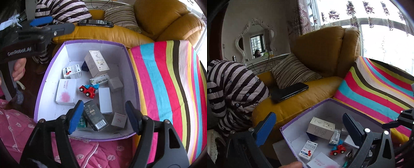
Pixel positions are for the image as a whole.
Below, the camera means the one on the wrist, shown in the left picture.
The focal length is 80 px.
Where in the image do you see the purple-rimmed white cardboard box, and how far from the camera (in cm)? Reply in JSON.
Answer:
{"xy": [42, 82], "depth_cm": 17.4}

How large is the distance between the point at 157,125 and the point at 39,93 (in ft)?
0.798

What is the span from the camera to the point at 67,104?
0.244 metres

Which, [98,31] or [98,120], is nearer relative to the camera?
[98,120]

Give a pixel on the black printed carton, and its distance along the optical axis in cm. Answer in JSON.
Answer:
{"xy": [95, 116], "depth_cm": 19.6}

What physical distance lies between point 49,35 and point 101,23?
340 mm

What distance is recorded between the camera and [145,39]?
0.322 meters

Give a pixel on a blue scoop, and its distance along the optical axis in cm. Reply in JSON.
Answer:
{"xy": [96, 87], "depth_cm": 27.5}

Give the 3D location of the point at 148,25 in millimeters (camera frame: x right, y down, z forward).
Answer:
(287, -365, 364)

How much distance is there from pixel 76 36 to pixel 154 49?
1.110 ft

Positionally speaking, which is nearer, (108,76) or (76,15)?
(108,76)

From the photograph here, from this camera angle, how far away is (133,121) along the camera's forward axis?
3.09 inches

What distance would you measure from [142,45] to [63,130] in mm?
363

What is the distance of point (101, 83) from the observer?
0.289m

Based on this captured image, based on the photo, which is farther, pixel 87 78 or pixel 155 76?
pixel 87 78

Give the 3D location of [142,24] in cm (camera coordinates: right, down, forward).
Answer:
(28.0, -42.6, 42.9)

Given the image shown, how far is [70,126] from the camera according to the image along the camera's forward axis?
0.218 feet

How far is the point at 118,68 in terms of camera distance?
13.78 inches

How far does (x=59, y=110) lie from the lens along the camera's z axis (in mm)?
238

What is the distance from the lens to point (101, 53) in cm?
31.7
